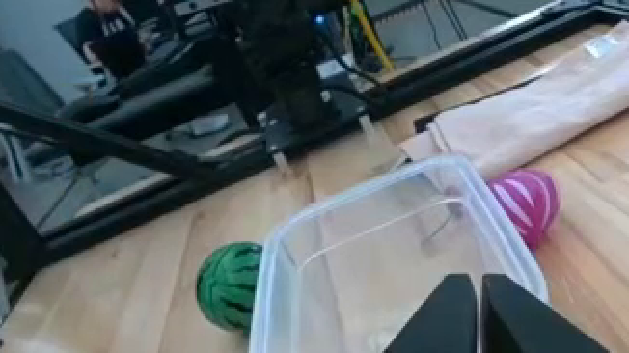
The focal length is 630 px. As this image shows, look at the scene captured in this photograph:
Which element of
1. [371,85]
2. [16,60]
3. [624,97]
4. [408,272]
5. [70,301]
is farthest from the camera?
[16,60]

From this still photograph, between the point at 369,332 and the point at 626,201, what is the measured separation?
0.612 ft

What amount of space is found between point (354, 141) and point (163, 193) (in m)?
0.23

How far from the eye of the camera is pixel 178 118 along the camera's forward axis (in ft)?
3.70

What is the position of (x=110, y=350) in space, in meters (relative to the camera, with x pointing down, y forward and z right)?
(0.134, 0.512, -0.153)

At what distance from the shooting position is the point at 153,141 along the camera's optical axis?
48.94 inches

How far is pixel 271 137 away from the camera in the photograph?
0.75 m

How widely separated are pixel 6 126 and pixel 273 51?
287 millimetres

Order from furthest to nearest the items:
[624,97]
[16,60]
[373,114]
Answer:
1. [16,60]
2. [373,114]
3. [624,97]

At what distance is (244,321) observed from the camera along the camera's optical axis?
0.42m

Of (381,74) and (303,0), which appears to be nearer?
(303,0)

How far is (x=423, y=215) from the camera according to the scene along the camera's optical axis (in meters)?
0.36

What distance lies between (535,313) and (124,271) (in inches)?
23.98

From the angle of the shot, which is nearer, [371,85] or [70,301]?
[70,301]

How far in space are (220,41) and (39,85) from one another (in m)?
3.00

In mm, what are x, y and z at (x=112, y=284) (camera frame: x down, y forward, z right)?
(102, 627, -184)

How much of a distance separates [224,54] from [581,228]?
2.795 ft

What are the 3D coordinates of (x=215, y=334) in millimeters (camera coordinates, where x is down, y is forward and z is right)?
(113, 463, -68)

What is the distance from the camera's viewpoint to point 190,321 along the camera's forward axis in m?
0.50

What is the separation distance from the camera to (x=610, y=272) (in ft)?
1.08

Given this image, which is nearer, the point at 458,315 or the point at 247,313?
the point at 458,315

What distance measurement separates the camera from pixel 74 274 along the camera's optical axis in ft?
2.29

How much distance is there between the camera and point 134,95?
119.9 centimetres
